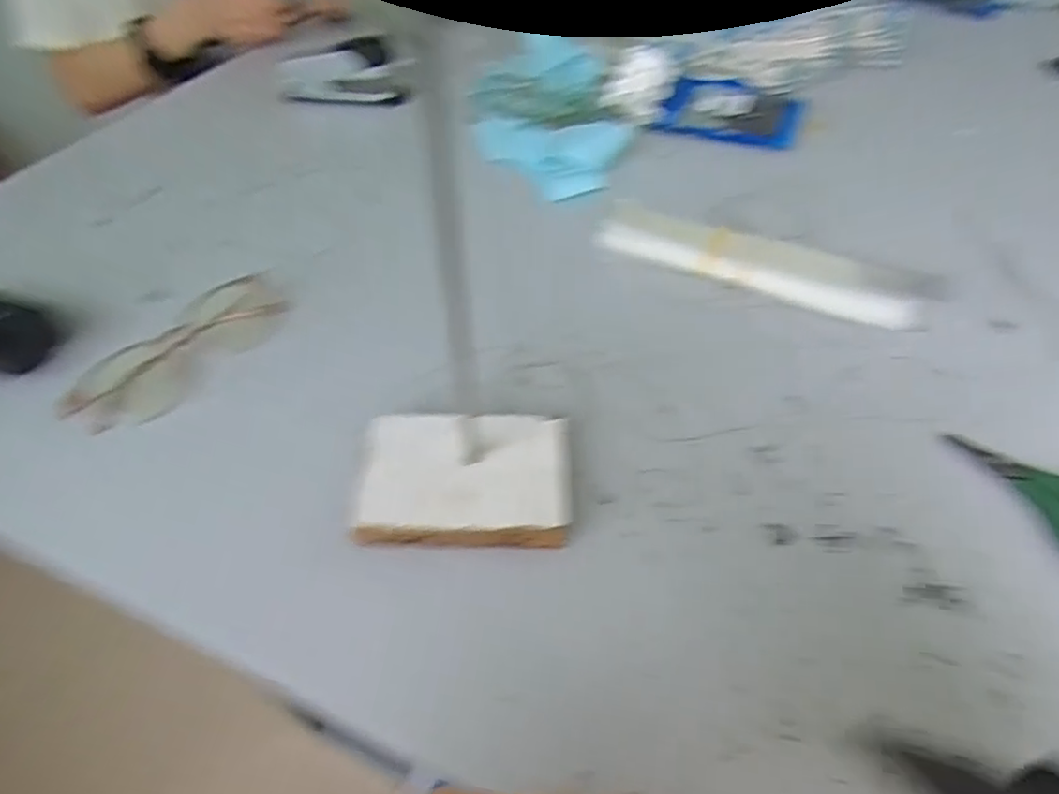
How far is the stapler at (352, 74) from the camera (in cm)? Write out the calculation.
Edge pixels: (278, 65), (408, 65)
True size ≈ 12.6 cm
Size in pixels = 408 - 278 = 130 px
Focal length ≈ 640 px
Distance from the camera = focal length * true size / size in pixels = 640 * 12.6 / 130 = 62.0 cm
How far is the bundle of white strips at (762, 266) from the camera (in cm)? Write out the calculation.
Edge pixels: (597, 227), (923, 307)
True size ≈ 22.5 cm
Size in pixels = sqrt((923 - 597)^2 + (307 - 227)^2) = 336 px
Distance from the camera = focal length * true size / size in pixels = 640 * 22.5 / 336 = 42.9 cm
